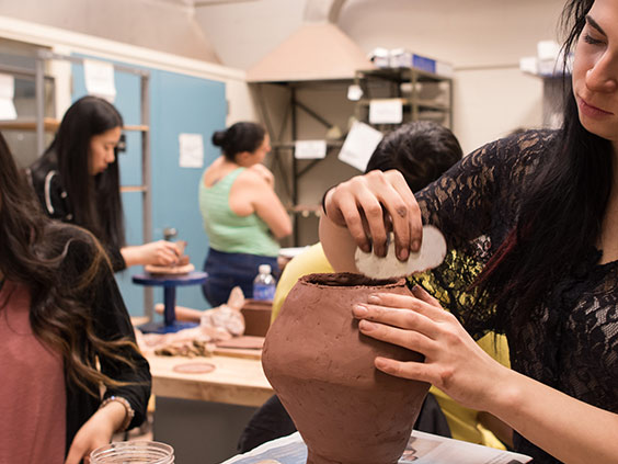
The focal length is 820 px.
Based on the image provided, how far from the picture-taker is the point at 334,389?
3.20 feet

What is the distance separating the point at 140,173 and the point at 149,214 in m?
0.39

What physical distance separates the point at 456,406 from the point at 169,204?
415cm

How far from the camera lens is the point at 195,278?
3.17 meters

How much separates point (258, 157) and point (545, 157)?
10.2 ft

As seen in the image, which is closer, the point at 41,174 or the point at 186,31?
the point at 41,174

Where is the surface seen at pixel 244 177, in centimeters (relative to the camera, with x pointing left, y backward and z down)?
(33, -426, -28)

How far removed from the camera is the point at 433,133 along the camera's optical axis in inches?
77.4

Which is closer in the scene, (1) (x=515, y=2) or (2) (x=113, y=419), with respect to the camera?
(2) (x=113, y=419)

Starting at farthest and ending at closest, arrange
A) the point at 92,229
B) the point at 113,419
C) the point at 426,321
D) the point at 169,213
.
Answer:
the point at 169,213 → the point at 92,229 → the point at 113,419 → the point at 426,321

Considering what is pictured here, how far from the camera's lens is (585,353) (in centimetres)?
107

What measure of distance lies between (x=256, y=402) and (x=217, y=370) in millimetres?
243

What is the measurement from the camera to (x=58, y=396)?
172 centimetres

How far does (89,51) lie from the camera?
5014 millimetres

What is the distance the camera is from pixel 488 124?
654cm

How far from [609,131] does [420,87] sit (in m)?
5.65

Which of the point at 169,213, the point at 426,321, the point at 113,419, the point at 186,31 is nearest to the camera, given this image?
the point at 426,321

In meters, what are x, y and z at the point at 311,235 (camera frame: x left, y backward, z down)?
(-0.03, -7.26, 0.03)

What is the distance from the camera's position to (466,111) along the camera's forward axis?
21.7 ft

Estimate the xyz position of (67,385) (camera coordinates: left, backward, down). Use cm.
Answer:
(51, -173, 32)

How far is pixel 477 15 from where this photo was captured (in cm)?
651

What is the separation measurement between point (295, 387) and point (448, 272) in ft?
1.34

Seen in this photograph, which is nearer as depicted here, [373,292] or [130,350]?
[373,292]
